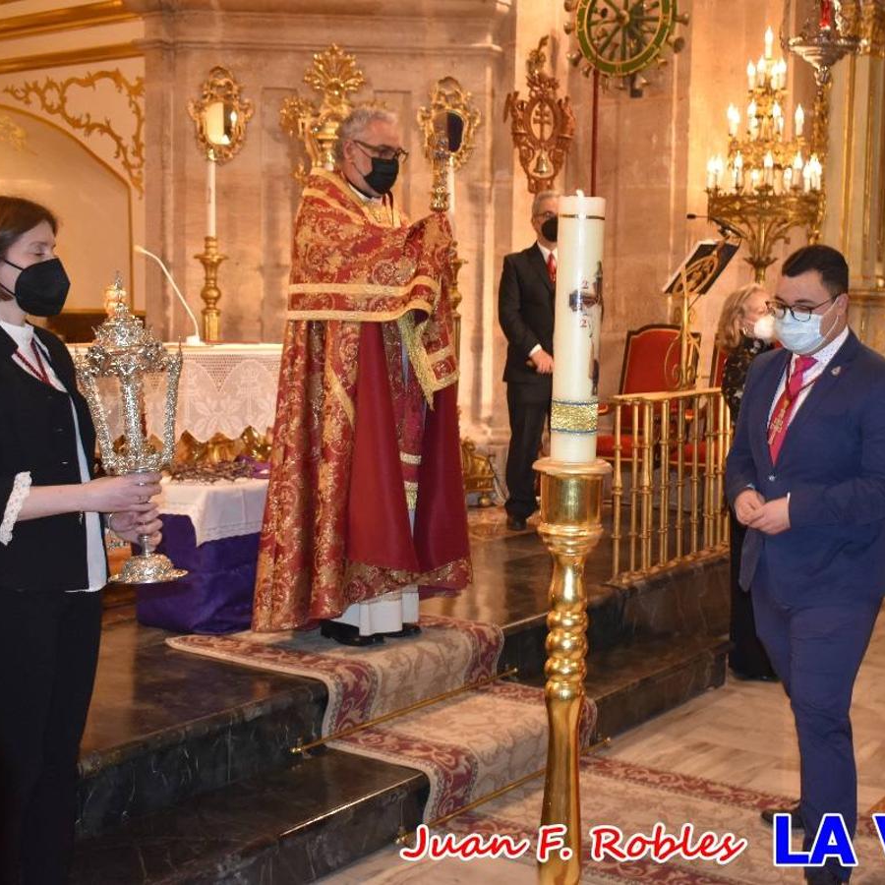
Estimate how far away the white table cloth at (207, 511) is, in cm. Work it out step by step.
Endpoints: (159, 511), (264, 509)
Physical size: about 37.6 cm
Apparent size = sqrt((264 - 159)^2 + (511 - 509)^2) = 105 px
Focal length: about 1350 px
Depth = focal length * physical size / apparent size = 1350 * 37.6 / 105 = 483.4 cm
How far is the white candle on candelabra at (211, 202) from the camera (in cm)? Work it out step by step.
Endpoints: (211, 157), (211, 237)
Physical size: about 36.7 cm
Apparent size = 237 - 157 = 80 px
Depth = focal length * physical size / apparent size = 1350 * 36.7 / 80 = 619.3 cm
